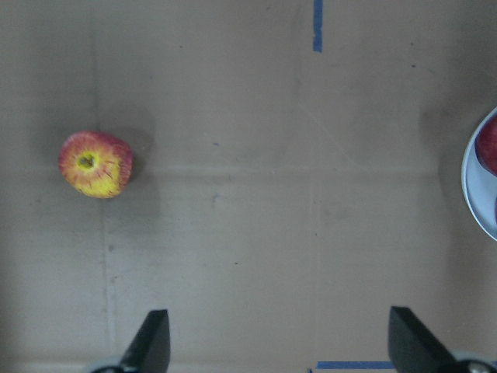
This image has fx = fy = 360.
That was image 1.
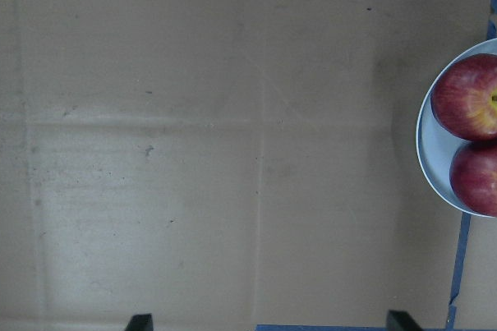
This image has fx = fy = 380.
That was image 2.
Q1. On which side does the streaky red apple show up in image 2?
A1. right

